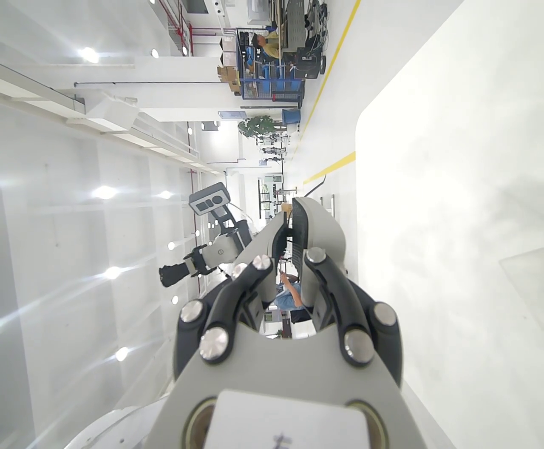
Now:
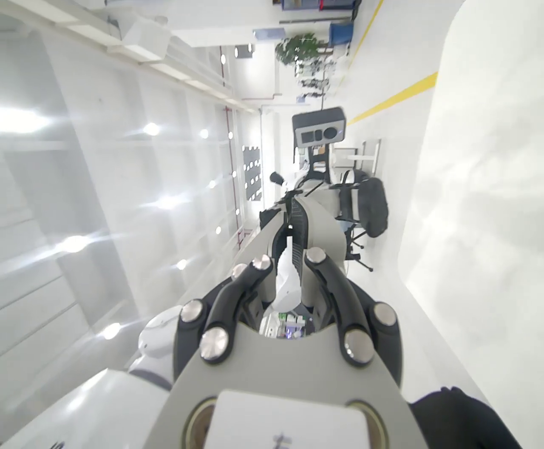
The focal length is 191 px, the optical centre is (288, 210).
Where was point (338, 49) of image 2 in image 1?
[290, 127]
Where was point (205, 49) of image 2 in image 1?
[173, 123]
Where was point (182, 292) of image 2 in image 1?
[118, 397]
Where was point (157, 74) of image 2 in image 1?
[120, 142]
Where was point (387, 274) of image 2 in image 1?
hidden
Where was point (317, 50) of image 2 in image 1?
[273, 127]
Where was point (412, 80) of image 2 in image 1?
[348, 150]
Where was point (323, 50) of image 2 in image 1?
[279, 127]
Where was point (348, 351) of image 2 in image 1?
on the gripper
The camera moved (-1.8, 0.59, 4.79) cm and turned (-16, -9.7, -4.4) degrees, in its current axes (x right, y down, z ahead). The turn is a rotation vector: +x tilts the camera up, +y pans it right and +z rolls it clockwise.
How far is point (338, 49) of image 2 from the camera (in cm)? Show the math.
Match in image 1: (290, 127)
Lens distortion: small
With the camera's turn undone = (290, 127) rotated by (16, 9.7, 4.4) degrees = (337, 52)
Shift in y = 52 - 49 = 3 px, too small to triangulate
Depth by eye ≈ 483.5 cm
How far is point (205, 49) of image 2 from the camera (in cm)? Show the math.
Match in image 1: (173, 123)
Lens distortion: small
With the camera's turn undone = (173, 123) rotated by (16, 9.7, 4.4) degrees = (206, 50)
Shift in x = 206 - 205 = 1 px, too small to triangulate
Depth by eye ≈ 601.9 cm
